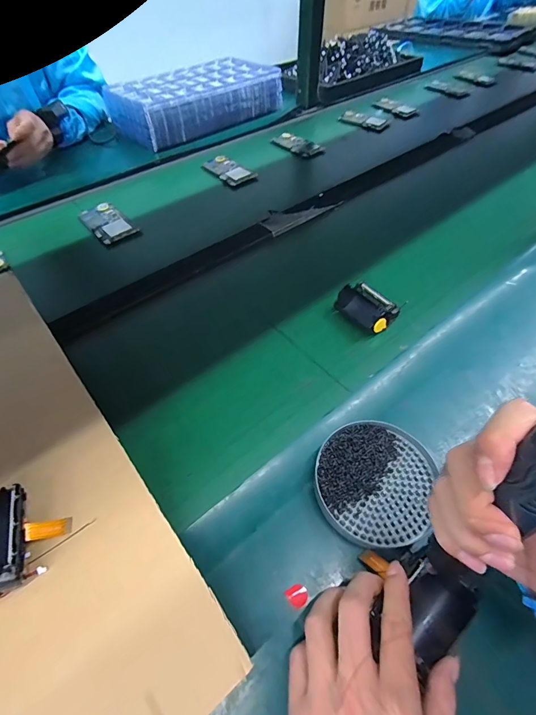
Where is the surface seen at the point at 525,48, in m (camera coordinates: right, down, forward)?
(0.922, -1.107, 1.323)

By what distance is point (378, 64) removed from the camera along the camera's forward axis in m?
1.048

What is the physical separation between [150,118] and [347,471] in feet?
2.600

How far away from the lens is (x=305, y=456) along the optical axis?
37.1 centimetres

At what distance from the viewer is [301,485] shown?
0.355 metres

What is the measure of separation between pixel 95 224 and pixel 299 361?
1.467 feet

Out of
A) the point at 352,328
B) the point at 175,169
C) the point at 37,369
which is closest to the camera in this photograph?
the point at 37,369

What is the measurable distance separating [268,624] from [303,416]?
0.187 m

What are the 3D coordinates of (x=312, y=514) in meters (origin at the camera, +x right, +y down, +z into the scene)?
(0.041, 0.144, 0.341)

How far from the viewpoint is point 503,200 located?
0.643 meters

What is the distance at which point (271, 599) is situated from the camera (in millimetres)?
298

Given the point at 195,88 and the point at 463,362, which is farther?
the point at 195,88

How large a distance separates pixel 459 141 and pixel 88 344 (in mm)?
916

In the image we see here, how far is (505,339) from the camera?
0.457 metres

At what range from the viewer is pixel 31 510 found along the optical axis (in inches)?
11.37

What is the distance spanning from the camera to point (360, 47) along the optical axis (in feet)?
3.383

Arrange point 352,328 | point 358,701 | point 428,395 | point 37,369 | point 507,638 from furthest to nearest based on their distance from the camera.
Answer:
point 352,328 > point 428,395 > point 37,369 > point 507,638 > point 358,701

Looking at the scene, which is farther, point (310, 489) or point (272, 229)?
point (272, 229)

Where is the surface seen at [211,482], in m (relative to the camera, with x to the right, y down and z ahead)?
(-0.055, 0.121, 0.358)

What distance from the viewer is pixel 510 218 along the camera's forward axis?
2.086 ft

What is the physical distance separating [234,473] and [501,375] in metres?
0.324

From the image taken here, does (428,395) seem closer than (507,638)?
No

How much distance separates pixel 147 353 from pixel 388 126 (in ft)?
2.817
